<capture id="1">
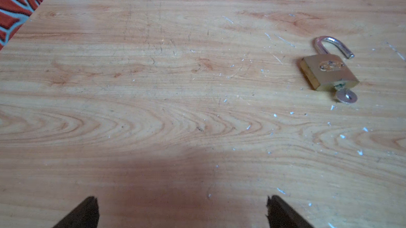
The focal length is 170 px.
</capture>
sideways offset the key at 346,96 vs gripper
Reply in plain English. I need to move sideways to line up with the key at 346,96, and the move is 18 centimeters to the right.
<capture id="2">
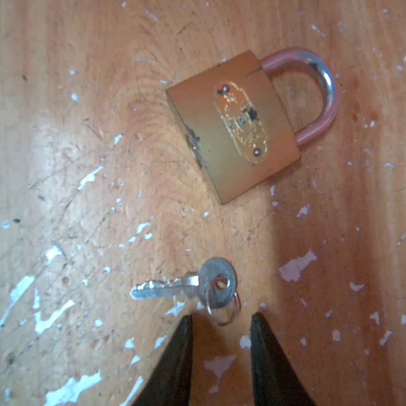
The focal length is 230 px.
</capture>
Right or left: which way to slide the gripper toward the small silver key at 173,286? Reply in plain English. With respect to the fingers, the small silver key at 173,286 is located on the left.
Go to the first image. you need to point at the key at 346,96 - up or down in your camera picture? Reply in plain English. To point straight at the key at 346,96, the robot's hand shifts in its camera picture up.
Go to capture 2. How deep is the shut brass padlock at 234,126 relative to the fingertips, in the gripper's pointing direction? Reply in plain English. The axial distance from the jaws to the shut brass padlock at 234,126 is 3 centimeters.
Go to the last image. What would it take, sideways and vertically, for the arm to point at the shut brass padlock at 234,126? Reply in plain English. To point right at the shut brass padlock at 234,126, I need to shift 1 centimeter to the right and 7 centimeters up.
